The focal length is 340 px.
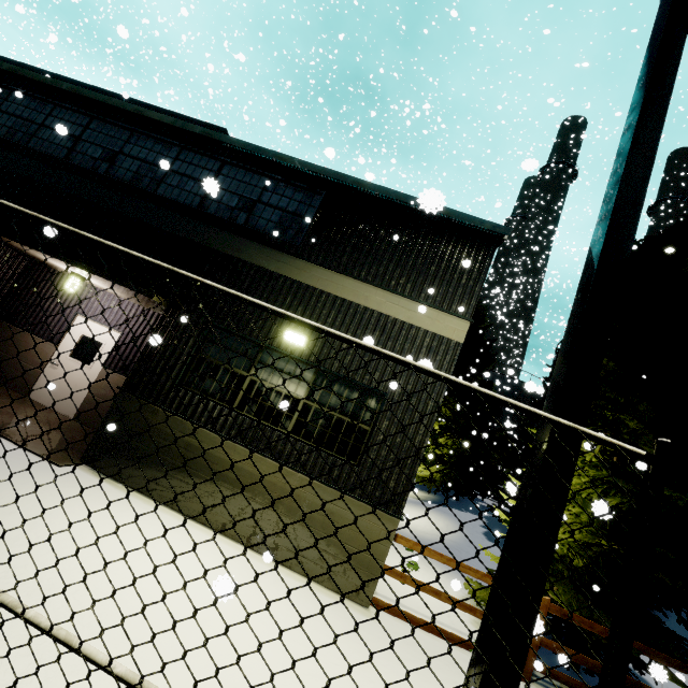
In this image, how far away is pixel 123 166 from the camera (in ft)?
27.8

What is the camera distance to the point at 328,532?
6.12 meters

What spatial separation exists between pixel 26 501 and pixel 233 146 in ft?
25.9

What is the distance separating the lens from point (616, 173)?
246 centimetres

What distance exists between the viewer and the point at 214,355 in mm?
7180

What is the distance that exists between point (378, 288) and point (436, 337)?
156 cm

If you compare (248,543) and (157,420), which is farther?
(157,420)

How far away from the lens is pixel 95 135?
875cm

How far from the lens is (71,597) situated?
3.49 meters

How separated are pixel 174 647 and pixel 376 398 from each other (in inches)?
179

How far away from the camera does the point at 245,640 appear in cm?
395

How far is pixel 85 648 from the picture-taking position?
1.37 metres

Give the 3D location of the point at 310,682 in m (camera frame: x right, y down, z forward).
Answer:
(-0.37, 3.67, 3.74)

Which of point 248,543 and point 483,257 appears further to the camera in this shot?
point 483,257

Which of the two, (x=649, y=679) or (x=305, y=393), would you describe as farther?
(x=649, y=679)

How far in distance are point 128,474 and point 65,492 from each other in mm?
1177

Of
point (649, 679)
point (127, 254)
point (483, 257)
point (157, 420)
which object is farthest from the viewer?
point (649, 679)

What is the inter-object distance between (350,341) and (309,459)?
17.5 ft

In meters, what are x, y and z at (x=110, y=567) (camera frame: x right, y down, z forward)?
(-2.85, 2.72, 4.19)

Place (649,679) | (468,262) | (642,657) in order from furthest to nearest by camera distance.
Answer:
(642,657) → (649,679) → (468,262)

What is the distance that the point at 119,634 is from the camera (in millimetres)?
3311

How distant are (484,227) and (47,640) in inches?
341

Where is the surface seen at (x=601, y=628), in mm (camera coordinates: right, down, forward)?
(4453, 4917, 5949)
